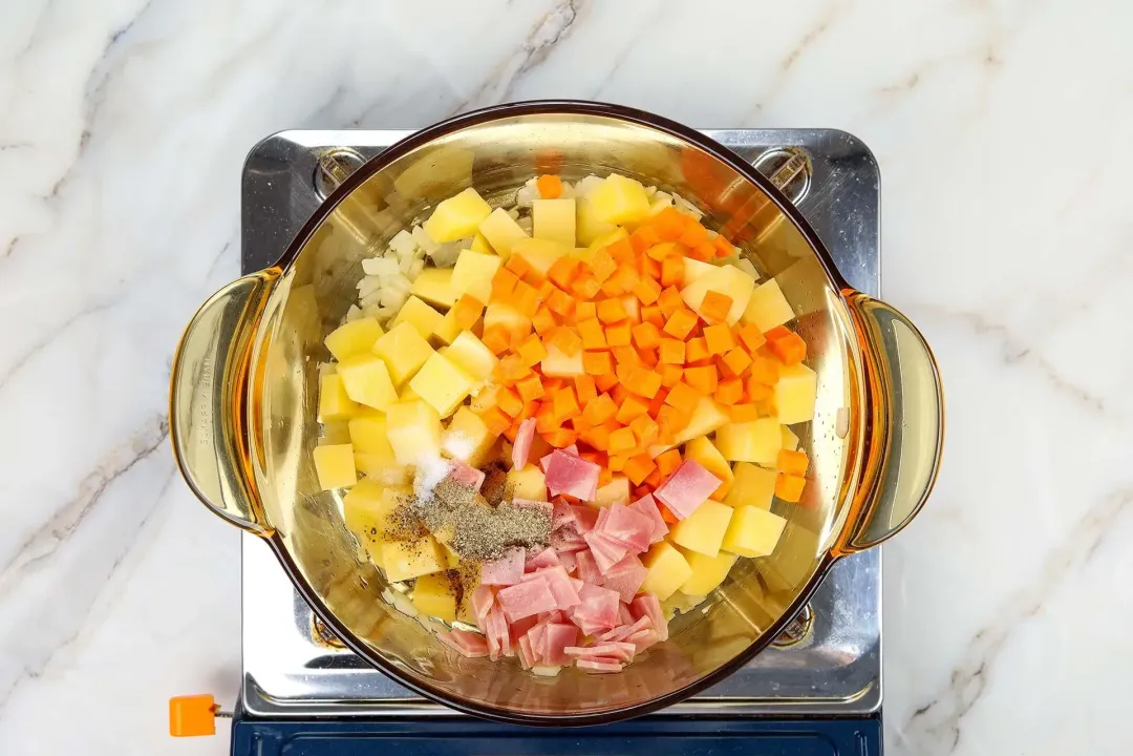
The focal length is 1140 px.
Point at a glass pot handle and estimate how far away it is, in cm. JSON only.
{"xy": [218, 401], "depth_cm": 44.0}
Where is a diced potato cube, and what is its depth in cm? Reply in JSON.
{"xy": [723, 286], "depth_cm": 46.5}
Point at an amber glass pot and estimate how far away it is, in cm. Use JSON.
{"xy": [498, 153], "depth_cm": 48.7}
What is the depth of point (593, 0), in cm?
58.3
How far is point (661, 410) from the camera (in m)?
0.47
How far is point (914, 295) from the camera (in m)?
0.58
